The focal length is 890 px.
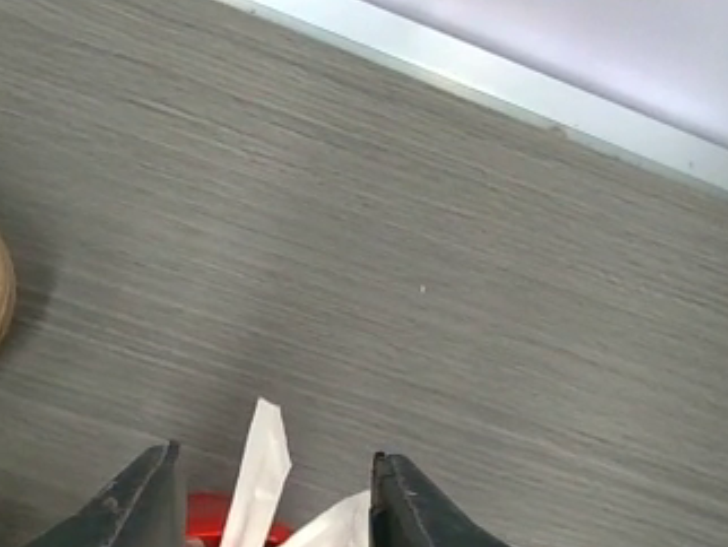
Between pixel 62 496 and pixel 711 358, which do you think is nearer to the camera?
pixel 62 496

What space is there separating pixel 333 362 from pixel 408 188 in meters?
0.090

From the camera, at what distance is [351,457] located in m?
0.393

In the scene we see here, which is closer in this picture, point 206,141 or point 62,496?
point 62,496

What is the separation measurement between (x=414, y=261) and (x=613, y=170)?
114mm

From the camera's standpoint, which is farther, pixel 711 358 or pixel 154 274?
pixel 711 358

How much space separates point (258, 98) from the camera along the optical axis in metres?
0.416

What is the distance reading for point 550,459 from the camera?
416mm

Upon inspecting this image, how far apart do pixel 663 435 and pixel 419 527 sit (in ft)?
1.181

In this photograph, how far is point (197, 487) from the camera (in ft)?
1.227

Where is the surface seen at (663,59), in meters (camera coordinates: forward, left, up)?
(0.442, -0.140, 0.100)

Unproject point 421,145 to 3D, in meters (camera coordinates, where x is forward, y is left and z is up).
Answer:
(0.432, -0.026, 0.059)

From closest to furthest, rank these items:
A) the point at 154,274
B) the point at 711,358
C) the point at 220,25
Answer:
the point at 154,274, the point at 220,25, the point at 711,358

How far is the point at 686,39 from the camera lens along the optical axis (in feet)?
1.387

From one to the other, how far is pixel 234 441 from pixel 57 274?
0.347ft

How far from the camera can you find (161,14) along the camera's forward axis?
0.413 m

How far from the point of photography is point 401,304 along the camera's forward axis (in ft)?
1.356

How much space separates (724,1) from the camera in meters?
0.392

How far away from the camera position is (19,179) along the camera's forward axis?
0.382 m

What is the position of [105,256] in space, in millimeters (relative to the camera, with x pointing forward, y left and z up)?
(384, 114, 7)

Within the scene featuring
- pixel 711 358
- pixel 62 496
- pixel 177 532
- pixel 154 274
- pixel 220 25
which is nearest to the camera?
pixel 177 532

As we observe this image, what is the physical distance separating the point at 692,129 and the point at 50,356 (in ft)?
1.134

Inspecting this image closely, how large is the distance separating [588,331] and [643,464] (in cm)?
6.9
